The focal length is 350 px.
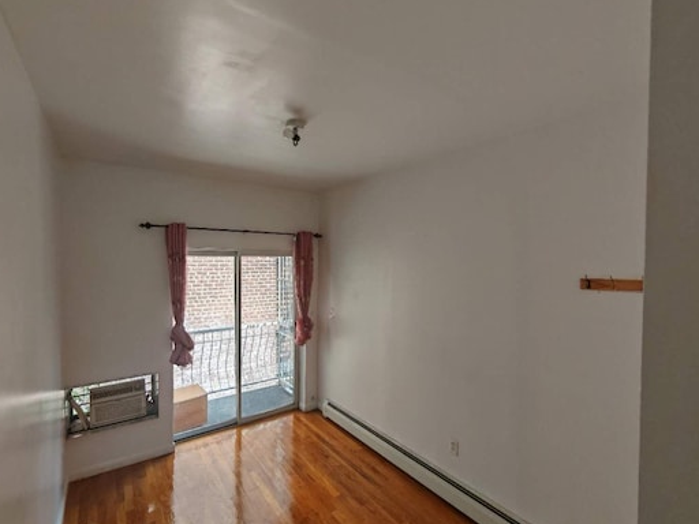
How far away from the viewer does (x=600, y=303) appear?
1868mm

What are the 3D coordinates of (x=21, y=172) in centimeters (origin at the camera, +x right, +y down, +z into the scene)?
(-128, -35, 128)

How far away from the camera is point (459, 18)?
117 centimetres

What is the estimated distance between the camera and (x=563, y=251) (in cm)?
200

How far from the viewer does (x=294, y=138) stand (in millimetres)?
2028

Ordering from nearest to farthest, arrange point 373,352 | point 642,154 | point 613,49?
point 613,49 < point 642,154 < point 373,352

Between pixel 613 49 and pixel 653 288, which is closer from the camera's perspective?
pixel 653 288

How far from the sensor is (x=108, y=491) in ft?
8.20

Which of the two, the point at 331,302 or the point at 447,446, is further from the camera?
the point at 331,302

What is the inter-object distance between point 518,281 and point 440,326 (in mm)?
691

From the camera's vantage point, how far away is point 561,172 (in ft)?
6.58

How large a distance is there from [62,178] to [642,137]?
12.2 feet

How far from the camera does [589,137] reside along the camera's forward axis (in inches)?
74.7

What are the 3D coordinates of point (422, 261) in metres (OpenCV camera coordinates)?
(0.57, 0.00, 2.80)

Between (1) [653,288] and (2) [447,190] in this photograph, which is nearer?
(1) [653,288]

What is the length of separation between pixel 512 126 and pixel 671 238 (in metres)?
1.87

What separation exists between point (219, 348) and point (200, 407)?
596 mm

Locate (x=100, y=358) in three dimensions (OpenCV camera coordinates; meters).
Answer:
(-2.07, 0.80, 2.73)

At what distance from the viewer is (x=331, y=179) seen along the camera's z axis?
340 centimetres

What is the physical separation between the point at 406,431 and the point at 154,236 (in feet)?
9.08

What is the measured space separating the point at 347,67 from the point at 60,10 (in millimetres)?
997

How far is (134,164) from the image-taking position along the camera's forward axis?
282 cm

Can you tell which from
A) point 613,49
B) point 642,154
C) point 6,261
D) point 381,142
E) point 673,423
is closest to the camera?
point 673,423
